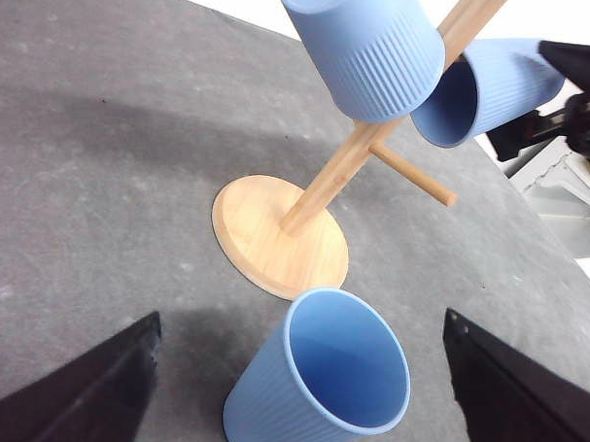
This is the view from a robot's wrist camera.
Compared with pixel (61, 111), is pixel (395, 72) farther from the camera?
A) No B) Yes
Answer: A) No
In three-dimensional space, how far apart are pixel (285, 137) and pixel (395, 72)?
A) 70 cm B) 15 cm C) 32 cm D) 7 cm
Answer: C) 32 cm
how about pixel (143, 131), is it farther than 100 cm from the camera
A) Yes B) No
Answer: B) No
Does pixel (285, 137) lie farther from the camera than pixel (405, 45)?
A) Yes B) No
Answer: A) Yes
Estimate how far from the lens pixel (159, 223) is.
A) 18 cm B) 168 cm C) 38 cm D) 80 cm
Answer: C) 38 cm
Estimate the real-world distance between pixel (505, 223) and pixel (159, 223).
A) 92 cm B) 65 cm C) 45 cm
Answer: B) 65 cm
